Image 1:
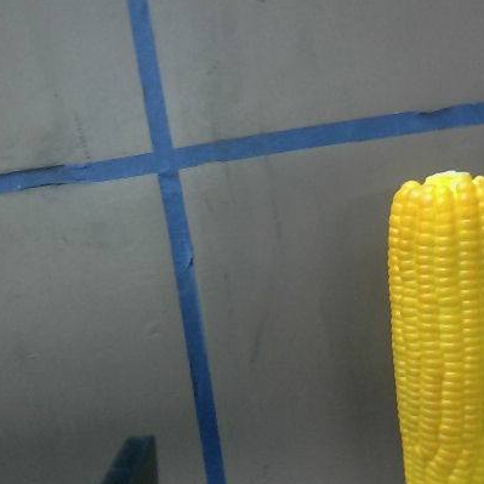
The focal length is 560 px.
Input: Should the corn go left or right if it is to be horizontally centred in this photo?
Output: left
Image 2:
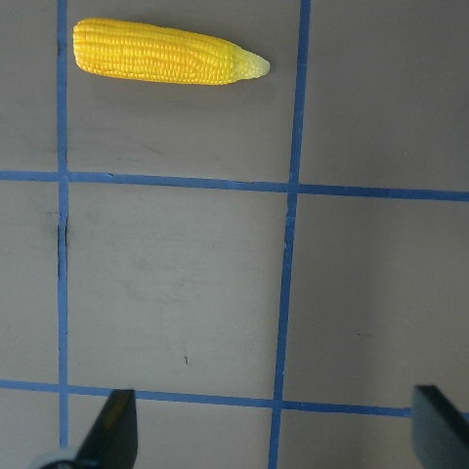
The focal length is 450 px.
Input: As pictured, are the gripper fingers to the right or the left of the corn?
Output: right
